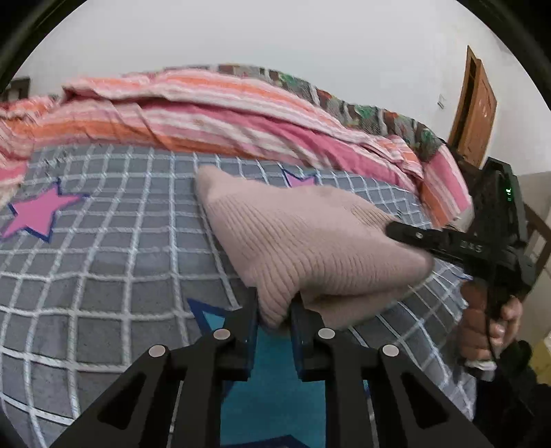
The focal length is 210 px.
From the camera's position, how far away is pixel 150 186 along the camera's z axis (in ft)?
0.958

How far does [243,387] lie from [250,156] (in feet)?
1.348

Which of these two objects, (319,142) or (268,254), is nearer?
(268,254)

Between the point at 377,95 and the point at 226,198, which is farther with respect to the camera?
the point at 377,95

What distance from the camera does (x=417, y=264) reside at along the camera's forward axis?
0.157 m

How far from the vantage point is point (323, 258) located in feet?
0.382

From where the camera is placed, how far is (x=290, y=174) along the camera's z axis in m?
0.415

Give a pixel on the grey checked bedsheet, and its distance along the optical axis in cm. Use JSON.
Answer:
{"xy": [103, 262], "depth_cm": 14.5}

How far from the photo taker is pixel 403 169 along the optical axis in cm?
55.0

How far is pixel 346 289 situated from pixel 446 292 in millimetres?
249

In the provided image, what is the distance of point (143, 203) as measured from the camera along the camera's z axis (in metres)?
0.251

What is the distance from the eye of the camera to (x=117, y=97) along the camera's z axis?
0.266 metres

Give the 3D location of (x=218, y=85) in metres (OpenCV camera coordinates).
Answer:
(-0.113, -0.324, 0.349)

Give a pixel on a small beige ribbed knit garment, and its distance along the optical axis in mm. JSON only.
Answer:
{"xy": [303, 241], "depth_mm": 131}

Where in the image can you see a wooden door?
[475, 107]

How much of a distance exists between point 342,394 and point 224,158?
40.6 cm

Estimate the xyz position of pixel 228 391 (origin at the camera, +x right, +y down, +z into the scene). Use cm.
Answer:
(-2.6, 8.9, 10.0)

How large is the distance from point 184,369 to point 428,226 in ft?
2.113

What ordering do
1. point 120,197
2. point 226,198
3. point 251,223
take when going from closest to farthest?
point 251,223 → point 226,198 → point 120,197

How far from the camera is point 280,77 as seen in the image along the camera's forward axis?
482mm

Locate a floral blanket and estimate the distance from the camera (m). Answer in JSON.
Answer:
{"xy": [361, 110], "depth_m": 0.580}
